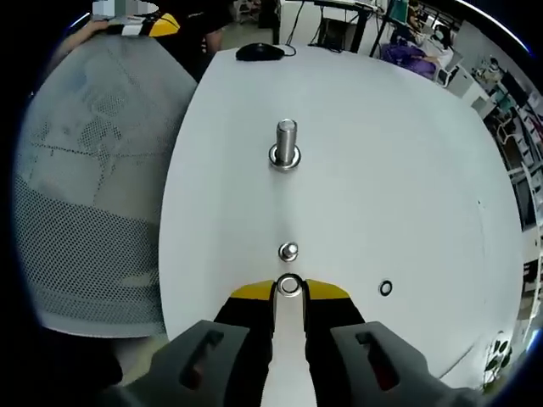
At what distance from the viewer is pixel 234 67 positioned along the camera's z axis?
0.305 meters

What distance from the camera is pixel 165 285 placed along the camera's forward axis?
0.163 metres

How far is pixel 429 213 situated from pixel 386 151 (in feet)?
0.387

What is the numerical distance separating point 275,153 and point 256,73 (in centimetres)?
22.9

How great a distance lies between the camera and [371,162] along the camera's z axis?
225 mm

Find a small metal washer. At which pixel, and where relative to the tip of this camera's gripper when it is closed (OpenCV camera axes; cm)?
[290,285], offset (-0.5, 0.5, -0.5)

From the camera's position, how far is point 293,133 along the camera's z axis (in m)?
0.160

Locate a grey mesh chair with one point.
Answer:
(93, 170)

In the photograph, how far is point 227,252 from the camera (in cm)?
18.1

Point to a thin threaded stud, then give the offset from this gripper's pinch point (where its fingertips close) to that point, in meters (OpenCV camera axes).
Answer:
(288, 251), offset (-0.005, -0.005, 0.053)

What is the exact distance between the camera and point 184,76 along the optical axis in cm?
25.2

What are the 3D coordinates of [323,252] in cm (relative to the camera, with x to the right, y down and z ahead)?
(4.4, 5.3, 18.5)

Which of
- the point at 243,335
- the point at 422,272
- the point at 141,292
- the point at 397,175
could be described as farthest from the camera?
the point at 397,175

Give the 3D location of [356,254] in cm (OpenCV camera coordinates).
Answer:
(8.4, 5.8, 18.4)

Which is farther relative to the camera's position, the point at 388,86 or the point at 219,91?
the point at 388,86

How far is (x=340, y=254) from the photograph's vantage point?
184 mm

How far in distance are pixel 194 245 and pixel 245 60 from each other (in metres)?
0.404

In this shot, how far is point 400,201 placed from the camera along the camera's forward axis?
20.7cm

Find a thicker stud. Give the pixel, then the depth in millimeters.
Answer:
(285, 144), 173 millimeters

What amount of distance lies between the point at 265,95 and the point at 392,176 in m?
0.241

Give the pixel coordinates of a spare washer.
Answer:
(386, 288)

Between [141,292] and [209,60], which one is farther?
[209,60]
